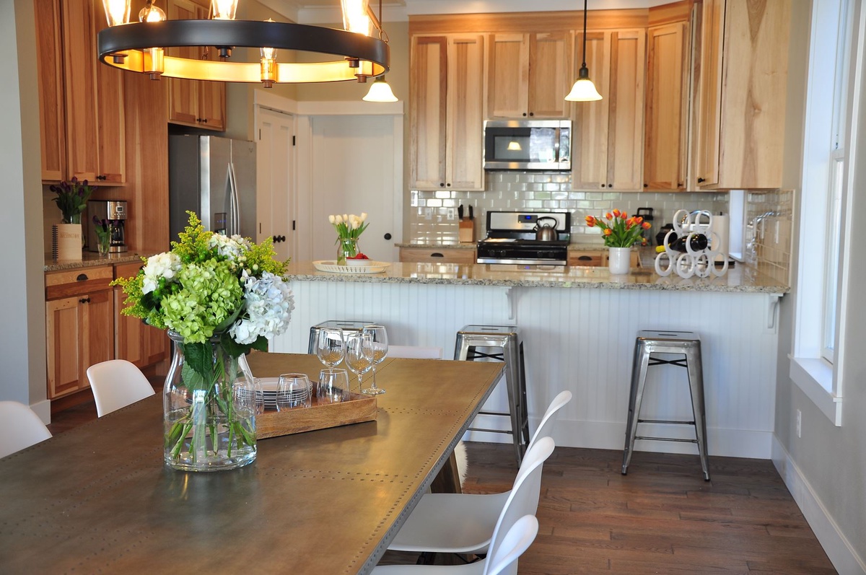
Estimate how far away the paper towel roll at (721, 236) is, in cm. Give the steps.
Edges: (724, 214), (724, 257)
Actual size: about 25.0 cm
Size in the image = 257 - 214 = 43 px
Focal length: about 820 px
Distance = focal length * actual size / size in the image = 820 * 25.0 / 43 = 476.7 cm
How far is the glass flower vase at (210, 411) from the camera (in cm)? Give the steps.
Edges: (213, 337), (215, 470)
Actual size: about 29.0 cm
Size in the image = sqrt((215 - 213)^2 + (470 - 337)^2) = 133 px
Distance = focal length * actual size / size in the image = 820 * 29.0 / 133 = 178.8 cm
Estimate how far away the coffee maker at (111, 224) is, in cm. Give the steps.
Edges: (109, 200), (109, 252)
Actual size: about 36.6 cm
Size in the image = 252 - 200 = 52 px
Distance = focal length * actual size / size in the image = 820 * 36.6 / 52 = 577.2 cm
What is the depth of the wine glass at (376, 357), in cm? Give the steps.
Edges: (375, 324), (375, 395)
Actual size: about 20.8 cm
Size in the image = 395 - 324 = 71 px
Distance = focal length * actual size / size in the image = 820 * 20.8 / 71 = 240.2 cm
